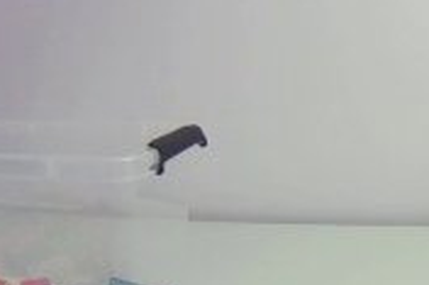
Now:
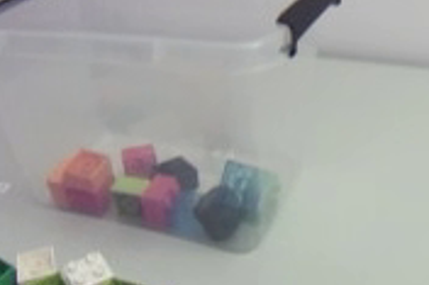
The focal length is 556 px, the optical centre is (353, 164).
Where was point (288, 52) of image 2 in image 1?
[157, 170]
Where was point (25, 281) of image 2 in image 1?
out of view
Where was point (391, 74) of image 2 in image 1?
[268, 228]
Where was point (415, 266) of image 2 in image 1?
out of view
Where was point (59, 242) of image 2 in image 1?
out of view
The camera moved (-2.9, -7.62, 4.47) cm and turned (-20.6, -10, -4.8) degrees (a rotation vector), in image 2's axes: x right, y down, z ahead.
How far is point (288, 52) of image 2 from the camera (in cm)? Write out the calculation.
Same point in image 1: (157, 170)
Lens distortion: too large to triangulate
Depth by eye ~ 33.1 cm
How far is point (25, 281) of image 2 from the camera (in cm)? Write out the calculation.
Same point in image 1: out of view, so can't triangulate
Depth by eye ~ 34.7 cm
